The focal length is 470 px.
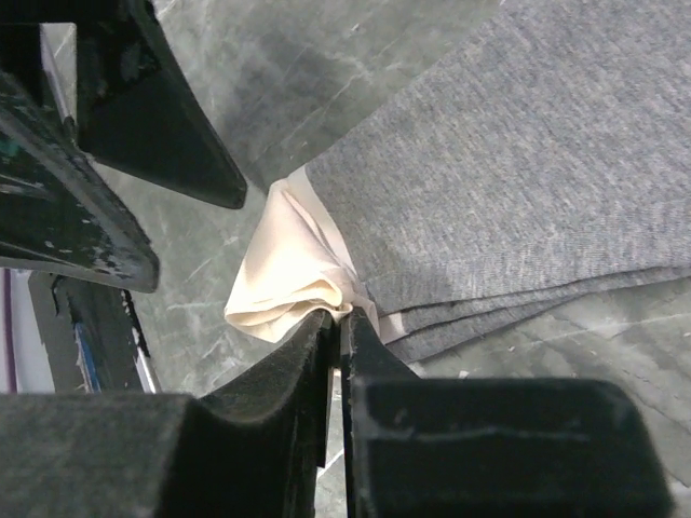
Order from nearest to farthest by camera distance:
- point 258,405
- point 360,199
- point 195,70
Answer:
point 258,405, point 360,199, point 195,70

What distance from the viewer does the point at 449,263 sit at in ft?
0.47

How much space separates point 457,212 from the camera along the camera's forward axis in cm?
14.4

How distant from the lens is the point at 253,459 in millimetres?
50

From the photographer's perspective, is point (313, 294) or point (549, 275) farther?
point (313, 294)

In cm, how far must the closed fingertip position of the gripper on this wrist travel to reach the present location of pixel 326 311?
0.5

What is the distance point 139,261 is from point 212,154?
0.227 ft

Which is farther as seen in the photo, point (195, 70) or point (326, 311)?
point (195, 70)

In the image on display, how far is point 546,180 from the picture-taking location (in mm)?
127

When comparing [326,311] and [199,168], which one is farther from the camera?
[199,168]

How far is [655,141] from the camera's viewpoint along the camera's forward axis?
116mm

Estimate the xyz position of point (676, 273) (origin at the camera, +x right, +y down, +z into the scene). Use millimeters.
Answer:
(81, 4, 112)

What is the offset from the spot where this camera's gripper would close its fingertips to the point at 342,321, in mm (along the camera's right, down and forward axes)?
(0, 2, 4)

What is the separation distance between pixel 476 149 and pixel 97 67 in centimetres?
14.8

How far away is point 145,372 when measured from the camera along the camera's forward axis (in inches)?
10.94

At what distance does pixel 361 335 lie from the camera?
4.55 inches

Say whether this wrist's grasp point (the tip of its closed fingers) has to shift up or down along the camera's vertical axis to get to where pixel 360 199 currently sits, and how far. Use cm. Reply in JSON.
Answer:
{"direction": "up", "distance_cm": 3.9}

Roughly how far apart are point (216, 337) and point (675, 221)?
197mm

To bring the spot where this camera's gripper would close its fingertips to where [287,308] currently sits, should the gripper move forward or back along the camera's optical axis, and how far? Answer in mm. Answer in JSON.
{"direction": "forward", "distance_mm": 19}

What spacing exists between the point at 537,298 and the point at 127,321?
253 mm

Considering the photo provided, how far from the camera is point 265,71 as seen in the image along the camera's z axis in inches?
8.76

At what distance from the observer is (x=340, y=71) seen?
0.628 ft

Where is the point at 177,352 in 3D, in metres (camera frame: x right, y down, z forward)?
(-0.091, 0.051, 0.257)

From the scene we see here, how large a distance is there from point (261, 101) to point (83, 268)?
12.1cm

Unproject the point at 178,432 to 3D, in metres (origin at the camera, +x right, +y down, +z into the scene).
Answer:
(-0.013, 0.013, 0.037)

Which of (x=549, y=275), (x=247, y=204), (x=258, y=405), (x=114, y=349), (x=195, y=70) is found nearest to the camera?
(x=258, y=405)

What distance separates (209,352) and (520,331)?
159 mm
